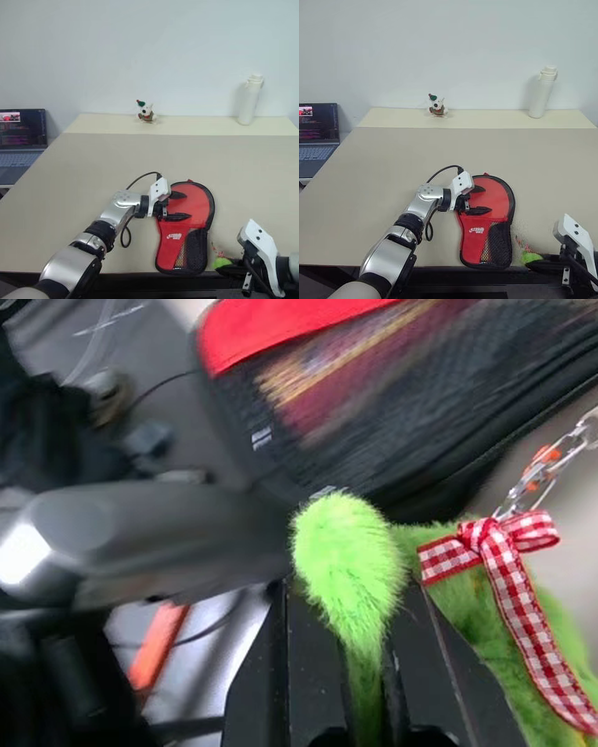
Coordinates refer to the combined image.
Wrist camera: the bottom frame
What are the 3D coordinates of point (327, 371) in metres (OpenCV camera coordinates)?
(0.009, -0.049, 0.177)

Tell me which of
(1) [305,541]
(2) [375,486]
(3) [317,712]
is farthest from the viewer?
(2) [375,486]

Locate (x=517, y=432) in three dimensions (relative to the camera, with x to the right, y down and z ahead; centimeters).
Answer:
(5.7, -2.4, 14.1)

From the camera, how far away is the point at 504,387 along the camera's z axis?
0.147 m

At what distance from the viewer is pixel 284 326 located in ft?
0.627

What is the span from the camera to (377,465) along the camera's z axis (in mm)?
155

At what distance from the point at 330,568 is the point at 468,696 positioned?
0.025m

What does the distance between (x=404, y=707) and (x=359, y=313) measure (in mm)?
150

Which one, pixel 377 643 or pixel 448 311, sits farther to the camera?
pixel 448 311

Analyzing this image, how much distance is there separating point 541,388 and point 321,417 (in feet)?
0.211

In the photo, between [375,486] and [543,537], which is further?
[375,486]

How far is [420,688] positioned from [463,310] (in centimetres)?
13.4

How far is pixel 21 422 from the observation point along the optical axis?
2.804 feet

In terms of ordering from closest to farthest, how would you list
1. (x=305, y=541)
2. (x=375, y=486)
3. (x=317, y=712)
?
1. (x=317, y=712)
2. (x=305, y=541)
3. (x=375, y=486)

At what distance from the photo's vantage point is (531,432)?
144 millimetres

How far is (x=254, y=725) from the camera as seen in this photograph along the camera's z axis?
62 millimetres

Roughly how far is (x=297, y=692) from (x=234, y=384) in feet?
0.483

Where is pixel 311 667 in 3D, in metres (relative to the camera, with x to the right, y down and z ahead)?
(0.001, 0.018, 0.066)

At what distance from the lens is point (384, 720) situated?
6.5cm

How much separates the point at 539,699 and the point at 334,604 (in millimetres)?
46

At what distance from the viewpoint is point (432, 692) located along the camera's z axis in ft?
0.208

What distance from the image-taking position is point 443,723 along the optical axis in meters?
0.060

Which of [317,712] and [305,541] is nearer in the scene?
[317,712]
